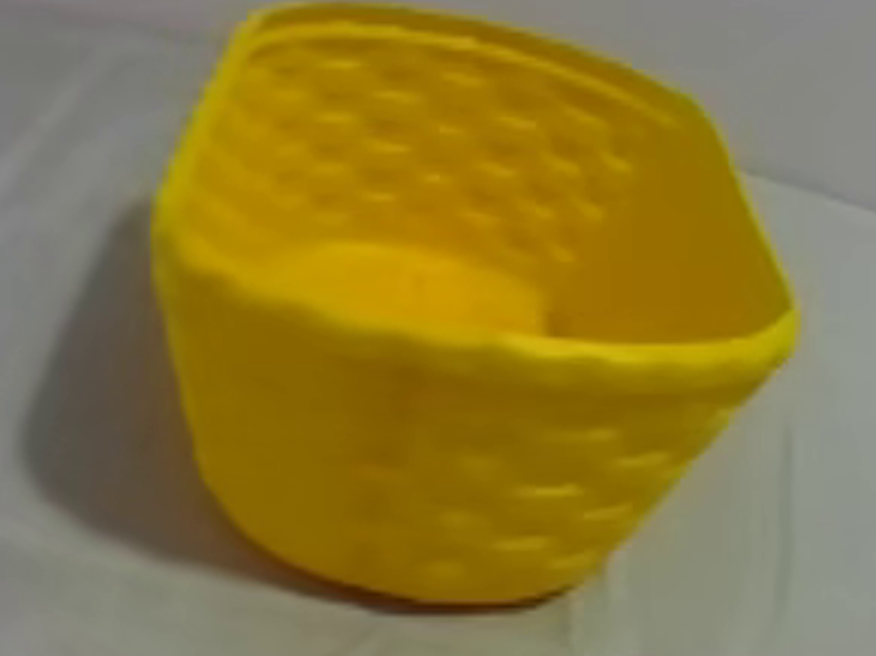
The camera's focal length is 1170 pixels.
Let me know whether the yellow basket exceeds 11 cm in width.
a) Yes
b) No
-> a)
